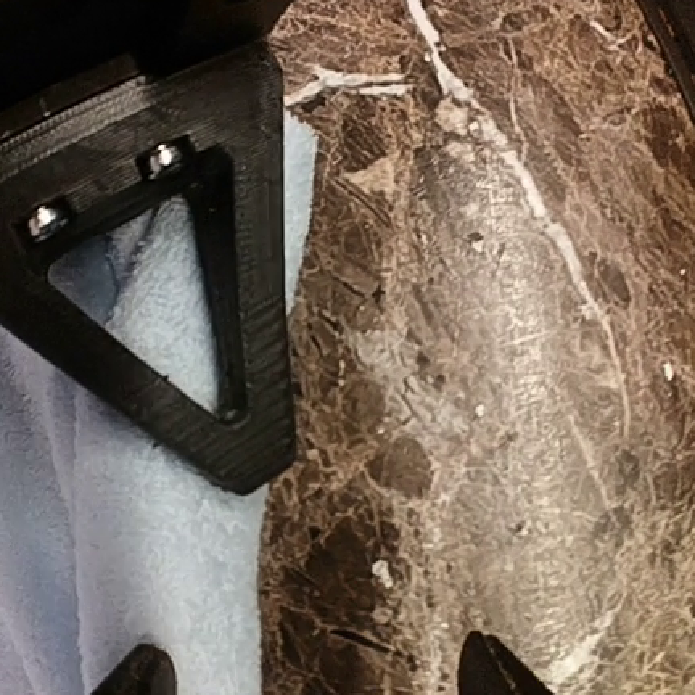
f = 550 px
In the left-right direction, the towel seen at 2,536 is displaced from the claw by 9 cm left.
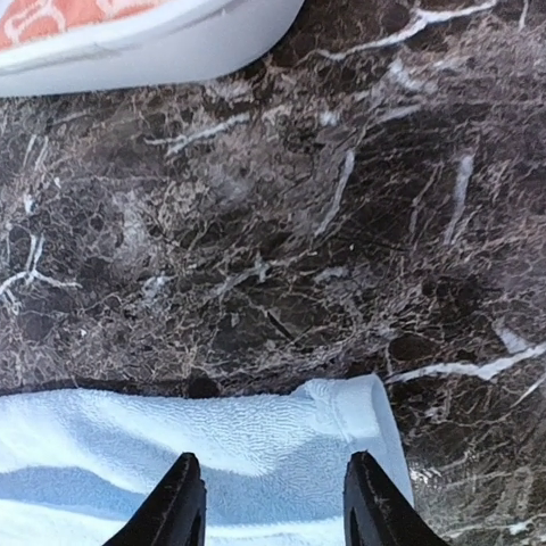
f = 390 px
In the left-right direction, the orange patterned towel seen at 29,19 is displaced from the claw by 12 cm left.
